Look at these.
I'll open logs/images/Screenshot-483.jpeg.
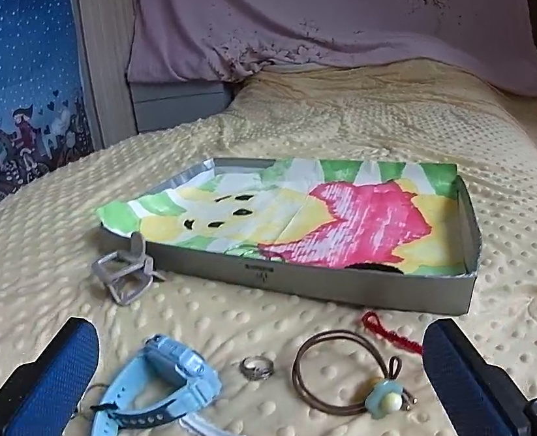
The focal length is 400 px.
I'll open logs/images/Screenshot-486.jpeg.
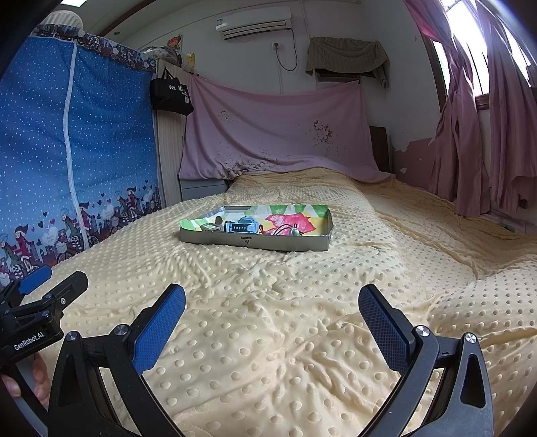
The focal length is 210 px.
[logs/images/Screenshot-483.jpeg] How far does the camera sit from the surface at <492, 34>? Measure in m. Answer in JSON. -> {"result_m": 1.37}
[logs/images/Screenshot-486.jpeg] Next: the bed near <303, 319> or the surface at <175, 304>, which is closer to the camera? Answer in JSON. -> {"result": "surface at <175, 304>"}
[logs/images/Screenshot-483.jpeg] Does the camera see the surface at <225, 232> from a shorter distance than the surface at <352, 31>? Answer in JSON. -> {"result": true}
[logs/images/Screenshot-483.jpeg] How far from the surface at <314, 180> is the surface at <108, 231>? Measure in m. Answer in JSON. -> {"result_m": 0.27}
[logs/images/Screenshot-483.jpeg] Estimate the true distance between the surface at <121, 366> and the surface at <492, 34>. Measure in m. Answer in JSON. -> {"result_m": 1.76}
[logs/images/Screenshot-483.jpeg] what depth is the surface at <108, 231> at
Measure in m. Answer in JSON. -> {"result_m": 0.37}
